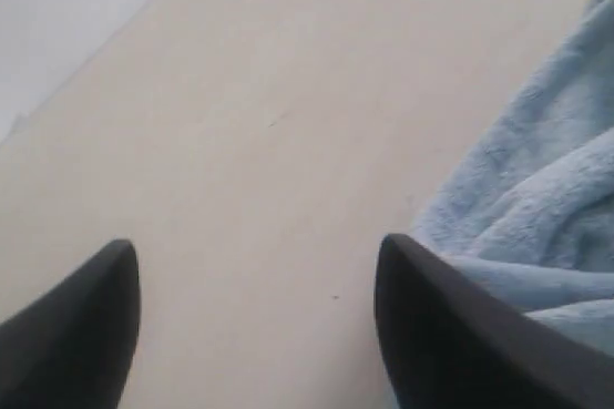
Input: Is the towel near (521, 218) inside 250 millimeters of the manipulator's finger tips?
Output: Yes.
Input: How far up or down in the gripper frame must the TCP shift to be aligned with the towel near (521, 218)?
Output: Down: 47 millimeters.
